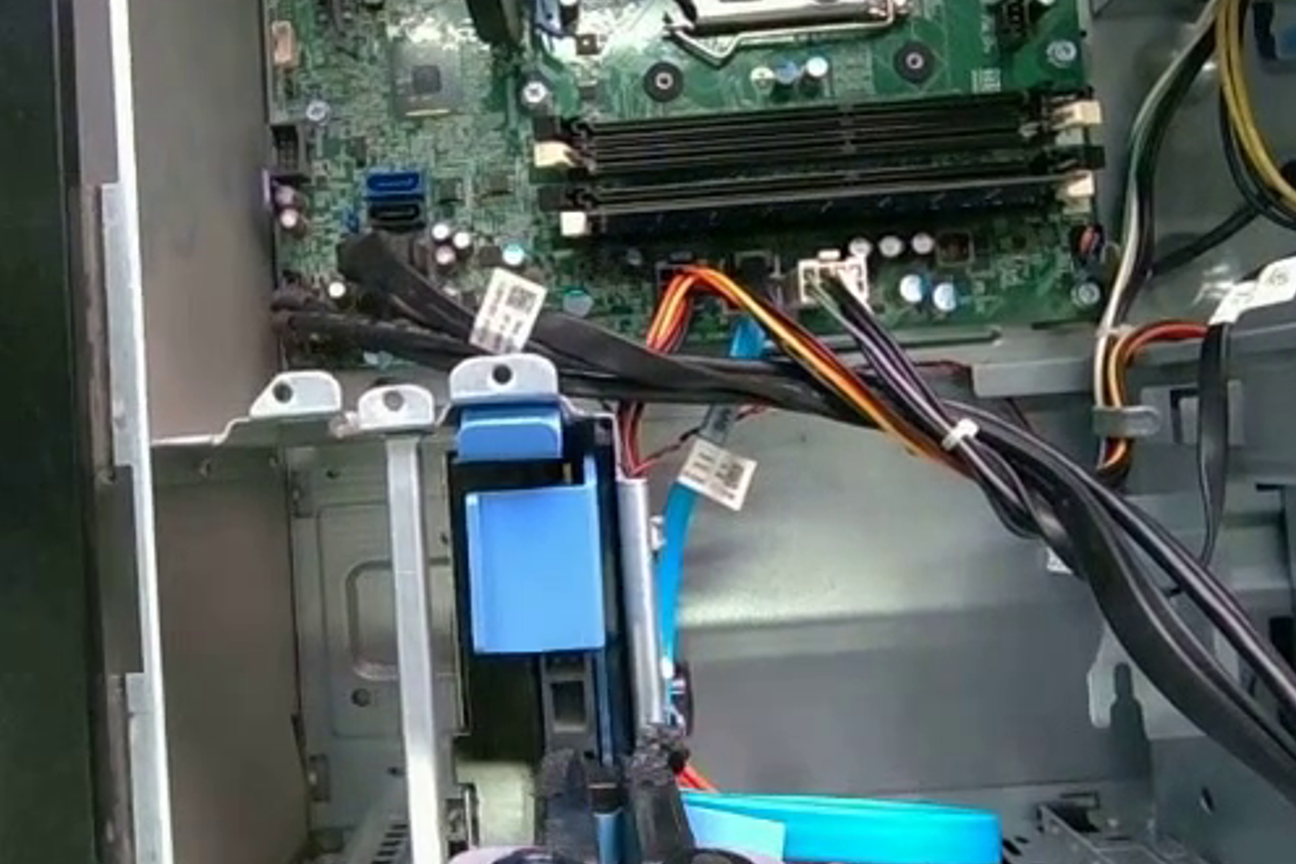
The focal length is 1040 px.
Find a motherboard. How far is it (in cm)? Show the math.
Position in the image: (621, 14)
Edges: (265, 41), (1082, 41)
Apparent size = 1082 - 265 = 817 px
Real size: about 24.5 cm
Distance from the camera = focal length * real size / apparent size = 1040 * 24.5 / 817 = 31.2 cm
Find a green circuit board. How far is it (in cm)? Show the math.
Position in the image: (380, 79)
Edges: (269, 43), (1083, 37)
Apparent size = sqrt((1083 - 269)^2 + (43 - 37)^2) = 814 px
Real size: about 24.4 cm
Distance from the camera = focal length * real size / apparent size = 1040 * 24.4 / 814 = 31.2 cm
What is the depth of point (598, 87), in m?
0.310
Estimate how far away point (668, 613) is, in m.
0.254
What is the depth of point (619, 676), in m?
0.174
